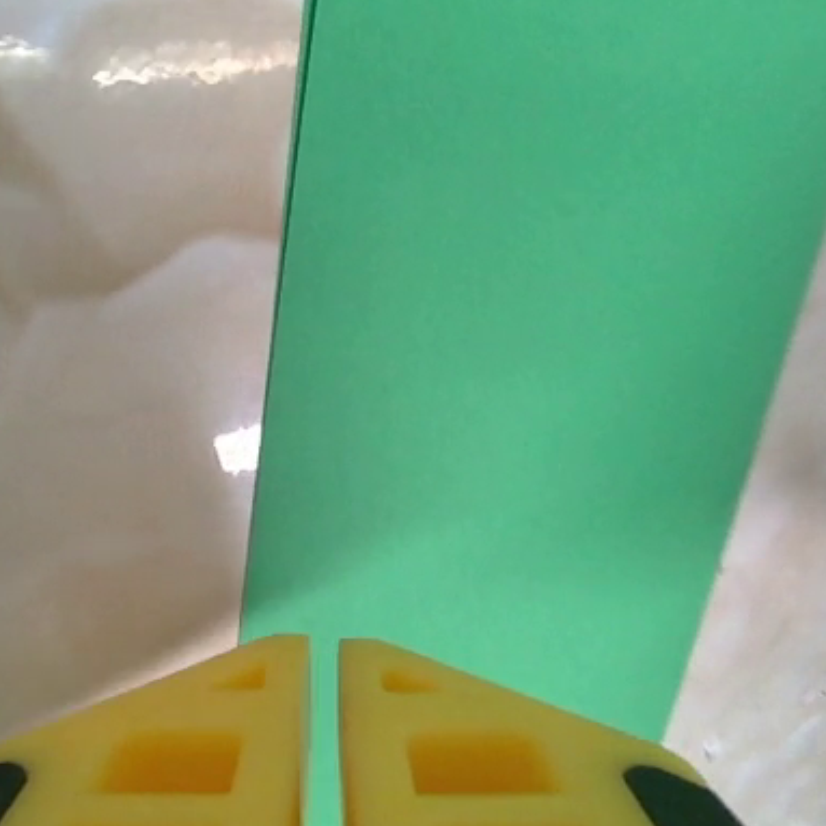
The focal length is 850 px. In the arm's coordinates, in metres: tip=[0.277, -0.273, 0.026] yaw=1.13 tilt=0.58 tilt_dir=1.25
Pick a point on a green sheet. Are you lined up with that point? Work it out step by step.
Green sheet: at (589, 59)
Spot straight below the gripper: (271, 615)
Offset right in the picture ~ 0.040 m
Offset up in the picture ~ 0.063 m
Picture right, in the arm's axes = (cos(yaw), sin(yaw)) = (cos(1.13), sin(1.13)) = (0.427, 0.904)
Picture up, in the arm's axes = (-sin(yaw), cos(yaw)) = (-0.904, 0.427)
Move = offset right * picture right + offset up * picture up = 0.040 * (0.427, 0.904) + 0.063 * (-0.904, 0.427) = (-0.040, 0.063) m
Target = tip + move = (0.277, -0.273) + (-0.040, 0.063) = (0.237, -0.210) m
Length of the move = sqrt((-0.040)**2 + 0.063**2) = 0.075 m
Lined up (within 0.02 m)? 0.075 >= 0.02, so no
